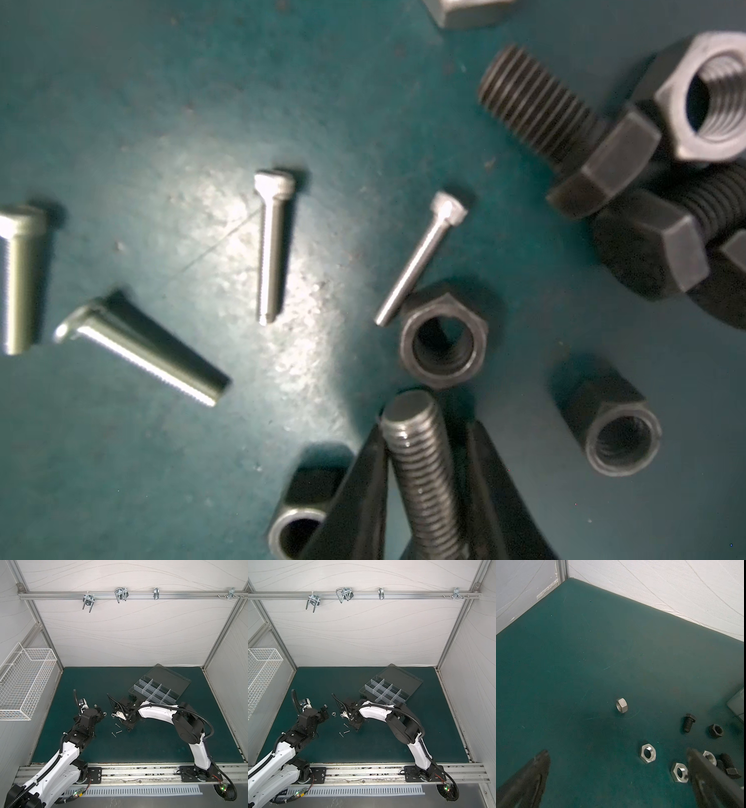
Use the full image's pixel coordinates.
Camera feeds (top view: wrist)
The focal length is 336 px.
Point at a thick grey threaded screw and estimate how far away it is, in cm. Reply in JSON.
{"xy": [420, 459], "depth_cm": 7.7}
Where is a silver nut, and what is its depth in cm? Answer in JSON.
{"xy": [718, 99], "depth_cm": 7.7}
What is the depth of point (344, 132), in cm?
8.0
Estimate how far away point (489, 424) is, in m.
0.099
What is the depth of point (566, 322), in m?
0.093
